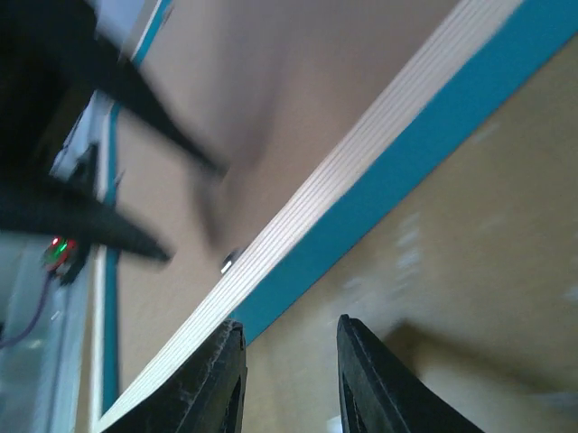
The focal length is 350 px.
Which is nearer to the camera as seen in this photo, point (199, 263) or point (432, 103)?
point (432, 103)

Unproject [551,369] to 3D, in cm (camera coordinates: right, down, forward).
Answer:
(5.1, 3.0, 6.8)

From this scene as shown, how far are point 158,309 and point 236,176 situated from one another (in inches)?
3.39

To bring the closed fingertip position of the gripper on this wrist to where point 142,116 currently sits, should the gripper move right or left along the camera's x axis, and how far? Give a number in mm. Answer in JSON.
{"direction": "left", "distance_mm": 50}

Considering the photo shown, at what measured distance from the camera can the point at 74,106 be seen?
154mm

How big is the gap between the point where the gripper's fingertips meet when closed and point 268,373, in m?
0.038

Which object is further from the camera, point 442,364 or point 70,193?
point 70,193

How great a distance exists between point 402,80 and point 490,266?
0.050 meters

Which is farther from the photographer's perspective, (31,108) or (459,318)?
(31,108)

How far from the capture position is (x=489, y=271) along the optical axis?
0.264 feet

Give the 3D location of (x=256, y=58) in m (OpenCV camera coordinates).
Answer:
(-0.018, -0.084, 0.185)

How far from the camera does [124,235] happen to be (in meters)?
0.128

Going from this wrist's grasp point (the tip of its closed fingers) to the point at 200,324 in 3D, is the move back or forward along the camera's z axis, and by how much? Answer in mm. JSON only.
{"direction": "forward", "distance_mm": 34}

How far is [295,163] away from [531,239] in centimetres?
8.2

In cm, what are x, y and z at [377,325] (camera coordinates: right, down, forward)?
(2.4, 3.0, 9.8)

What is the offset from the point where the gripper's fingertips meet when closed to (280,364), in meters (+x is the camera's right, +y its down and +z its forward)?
(-0.004, 0.018, 0.026)

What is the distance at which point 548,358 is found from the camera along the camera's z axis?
0.226 ft

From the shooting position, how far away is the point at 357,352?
0.076m

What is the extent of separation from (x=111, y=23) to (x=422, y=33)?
60.8cm

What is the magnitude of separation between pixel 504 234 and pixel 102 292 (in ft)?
0.787

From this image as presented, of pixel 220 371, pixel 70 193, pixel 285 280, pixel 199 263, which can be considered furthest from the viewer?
pixel 199 263

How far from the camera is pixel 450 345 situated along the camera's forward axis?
83 millimetres

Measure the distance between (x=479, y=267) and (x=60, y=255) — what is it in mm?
439

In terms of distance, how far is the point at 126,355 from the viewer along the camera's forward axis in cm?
20.2

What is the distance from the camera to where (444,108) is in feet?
0.279

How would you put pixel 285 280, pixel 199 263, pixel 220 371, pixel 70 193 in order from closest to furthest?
pixel 220 371 → pixel 285 280 → pixel 70 193 → pixel 199 263

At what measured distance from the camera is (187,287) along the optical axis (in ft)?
0.570
